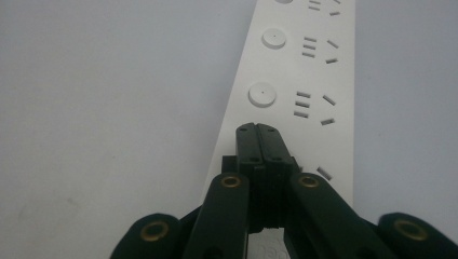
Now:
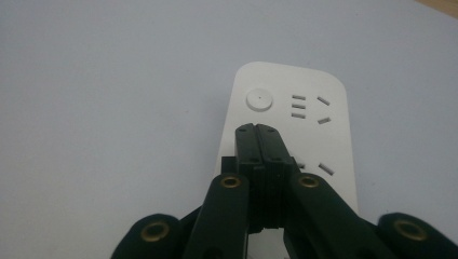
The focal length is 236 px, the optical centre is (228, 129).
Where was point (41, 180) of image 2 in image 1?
[104, 53]
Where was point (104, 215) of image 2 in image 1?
[154, 79]
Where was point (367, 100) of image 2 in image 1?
[373, 21]
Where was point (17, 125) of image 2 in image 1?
[80, 14]
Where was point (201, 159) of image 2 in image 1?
[231, 49]
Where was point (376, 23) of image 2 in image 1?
out of view
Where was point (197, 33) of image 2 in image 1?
out of view
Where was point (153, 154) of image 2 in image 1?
[192, 43]
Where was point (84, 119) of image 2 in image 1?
[134, 14]
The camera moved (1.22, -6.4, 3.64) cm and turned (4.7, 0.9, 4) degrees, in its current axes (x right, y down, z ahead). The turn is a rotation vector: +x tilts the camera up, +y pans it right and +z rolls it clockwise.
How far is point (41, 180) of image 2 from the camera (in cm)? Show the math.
Same point in image 1: (104, 53)
Lens distortion: small
Without the rotation = (104, 53) rotated by (-4.7, -0.9, -4) degrees = (98, 82)
Disparity in y = 82 - 180 = -98 px
Pixels from centre = 82 - 129 = -47 px
Depth = (focal length * move down - pixels from centre * move ahead) / disparity = (236 * (-6.4) - (-47) * 3.64) / (-98) = (-1510.4 - (-171.08)) / (-98) = -1339.32 / (-98) = 13.7 cm
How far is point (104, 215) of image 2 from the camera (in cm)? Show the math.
Same point in image 1: (154, 79)
Lens distortion: small
Without the rotation = (154, 79) rotated by (-4.7, -0.9, -4) degrees = (148, 104)
Disparity in y = 104 - 215 = -111 px
Pixels from centre = 104 - 129 = -25 px
Depth = (focal length * move down - pixels from centre * move ahead) / disparity = (236 * (-6.4) - (-25) * 3.64) / (-111) = (-1510.4 - (-91)) / (-111) = -1419.4 / (-111) = 12.8 cm
